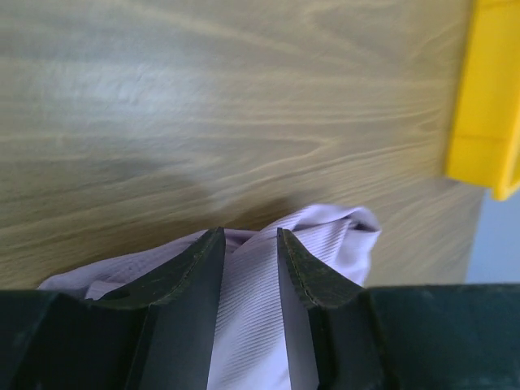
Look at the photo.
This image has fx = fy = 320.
Would the pink cloth seen at [340, 235] be on the left or right hand side of a person facing the camera head-on? -> left
If the hand sits mid-frame, which side of it, left or right, has more room to spare because of the yellow tray seen at [484, 146]? -> left
